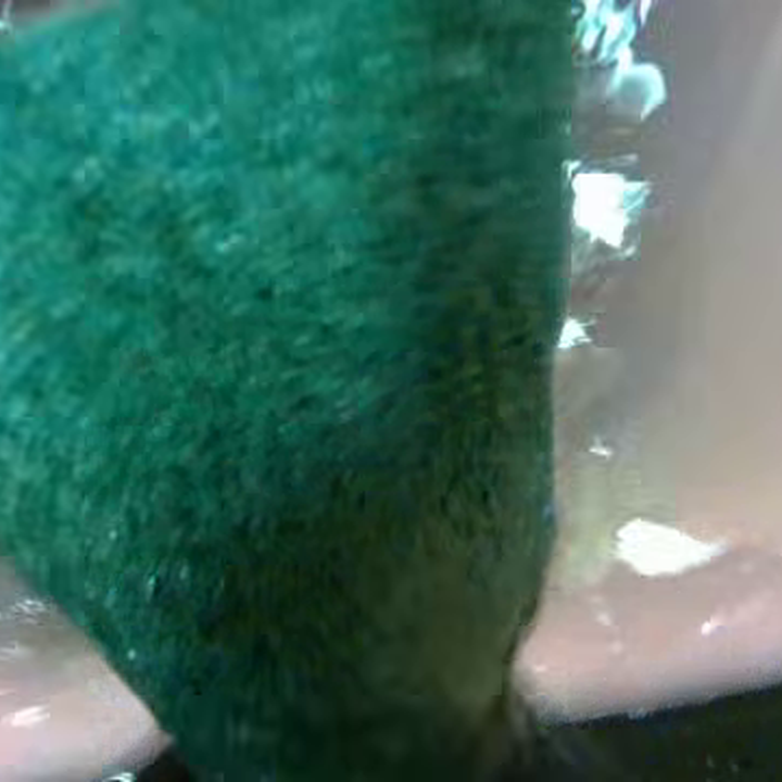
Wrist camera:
Could you tell me how far to the left or right the sponge @ (129, 263) is from the fingers? A rough figure will do.
Answer:
2 centimeters to the left, more or less.
Please report the distance between the lens and the sponge @ (129, 263). A rough figure will do.
Answer:
6 centimeters, roughly.
